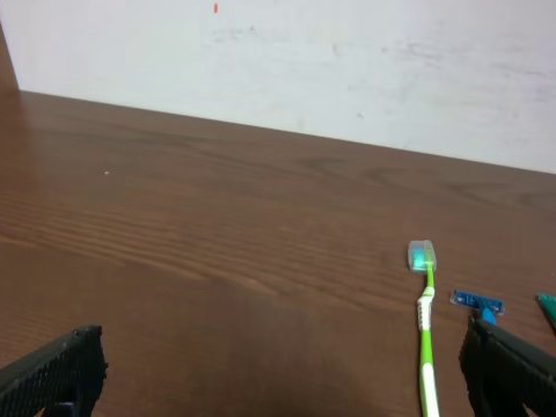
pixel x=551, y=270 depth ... 0.383 meters
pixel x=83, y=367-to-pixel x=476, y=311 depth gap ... 0.236 meters
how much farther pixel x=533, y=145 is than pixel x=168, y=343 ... 0.295 meters
